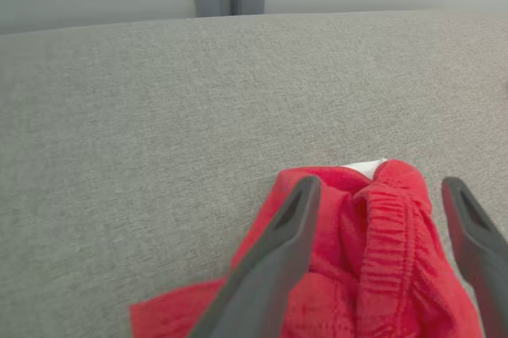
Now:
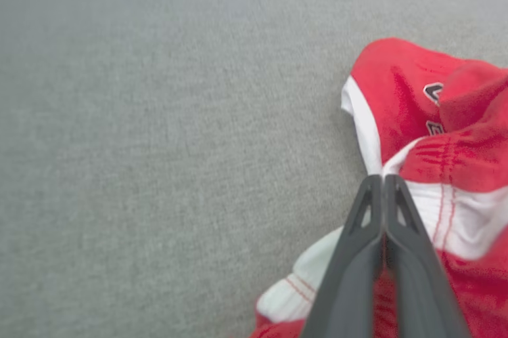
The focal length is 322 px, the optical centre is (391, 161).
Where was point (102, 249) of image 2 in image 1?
out of view
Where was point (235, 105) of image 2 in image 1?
[123, 274]
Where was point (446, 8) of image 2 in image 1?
[372, 83]
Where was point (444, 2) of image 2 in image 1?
[370, 75]
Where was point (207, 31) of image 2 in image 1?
[83, 160]
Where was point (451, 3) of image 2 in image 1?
[378, 74]
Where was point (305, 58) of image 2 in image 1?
[206, 188]
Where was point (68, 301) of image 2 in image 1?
out of view
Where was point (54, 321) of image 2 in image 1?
out of view
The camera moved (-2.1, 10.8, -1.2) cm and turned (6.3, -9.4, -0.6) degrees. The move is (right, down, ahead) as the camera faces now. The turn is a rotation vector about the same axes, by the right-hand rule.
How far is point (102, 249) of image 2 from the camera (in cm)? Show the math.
Same point in image 1: out of view, so can't triangulate
Depth by eye ≈ 13.3 cm
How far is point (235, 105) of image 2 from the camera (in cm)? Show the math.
Same point in image 1: (123, 274)
Lens distortion: too large to triangulate
Depth by eye ≈ 18.6 cm
